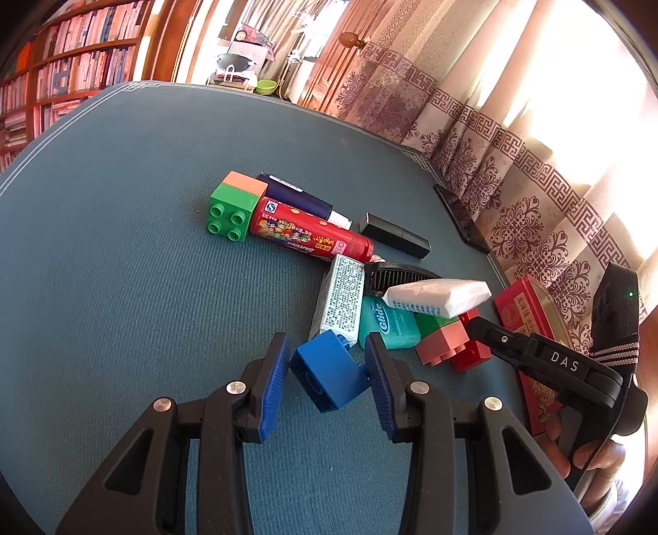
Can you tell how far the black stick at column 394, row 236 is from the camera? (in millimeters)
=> 244
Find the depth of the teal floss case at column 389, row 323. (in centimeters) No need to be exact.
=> 17
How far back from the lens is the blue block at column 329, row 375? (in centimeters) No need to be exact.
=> 11
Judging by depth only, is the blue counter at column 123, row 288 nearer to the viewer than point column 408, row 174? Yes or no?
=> yes
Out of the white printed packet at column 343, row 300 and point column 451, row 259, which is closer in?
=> white printed packet at column 343, row 300
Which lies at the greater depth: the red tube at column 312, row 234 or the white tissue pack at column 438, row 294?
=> red tube
